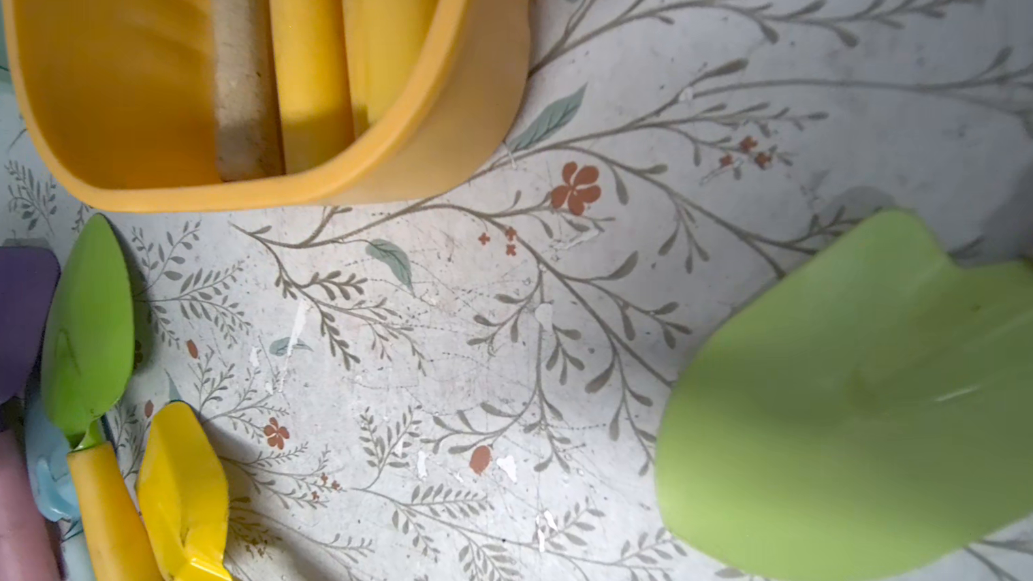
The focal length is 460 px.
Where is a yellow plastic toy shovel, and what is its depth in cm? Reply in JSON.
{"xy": [184, 483], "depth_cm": 20.2}
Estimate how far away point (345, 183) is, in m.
0.102
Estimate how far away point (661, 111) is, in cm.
13.7
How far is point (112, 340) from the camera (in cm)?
22.1
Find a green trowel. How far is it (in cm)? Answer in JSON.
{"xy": [878, 421], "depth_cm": 12.0}
